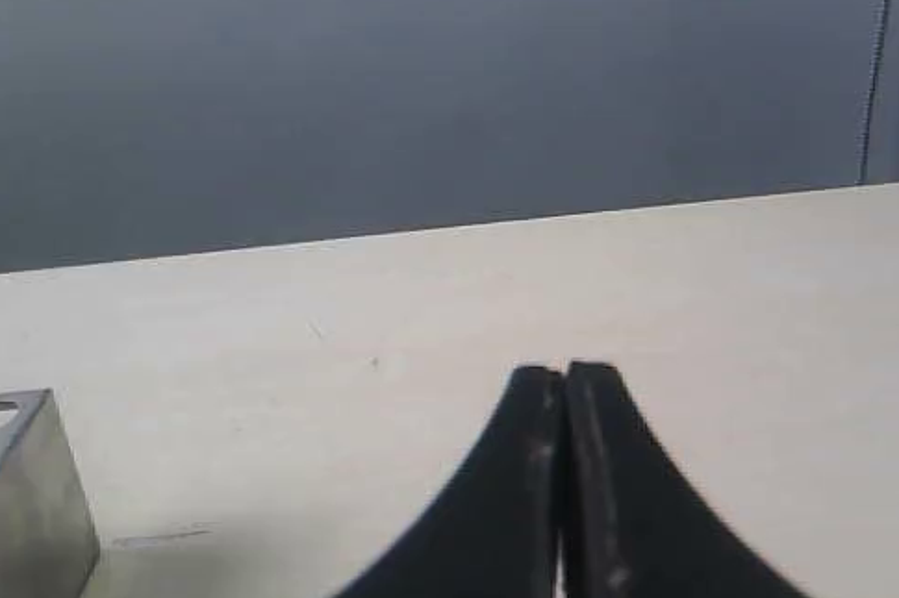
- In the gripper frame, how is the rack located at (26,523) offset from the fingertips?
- 20.1 cm left, 16.8 cm down, 18.1 cm forward
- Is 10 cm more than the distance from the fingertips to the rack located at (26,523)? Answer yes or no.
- no
